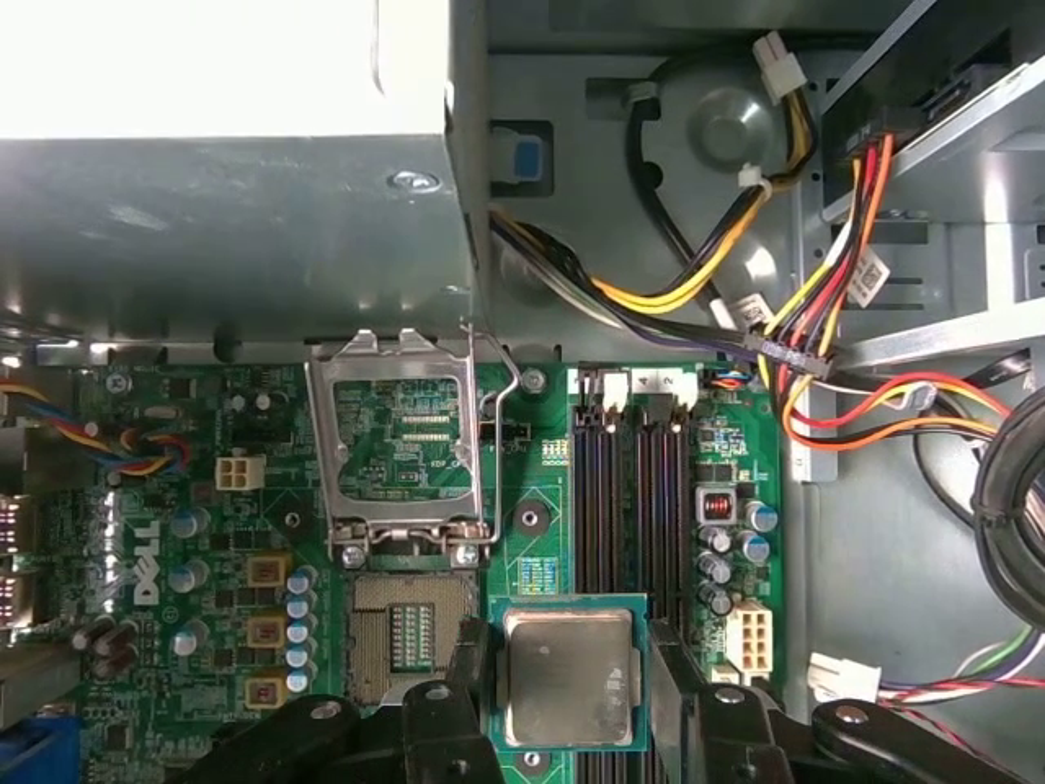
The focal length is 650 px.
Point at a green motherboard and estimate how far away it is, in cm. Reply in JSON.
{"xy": [182, 541], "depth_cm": 20.3}
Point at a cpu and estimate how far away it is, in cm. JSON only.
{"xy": [570, 673], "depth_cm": 15.2}
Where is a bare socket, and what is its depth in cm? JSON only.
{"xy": [405, 628], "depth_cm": 20.1}
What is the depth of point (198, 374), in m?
0.205
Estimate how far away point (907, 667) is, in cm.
22.0
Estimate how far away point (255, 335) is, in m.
0.201
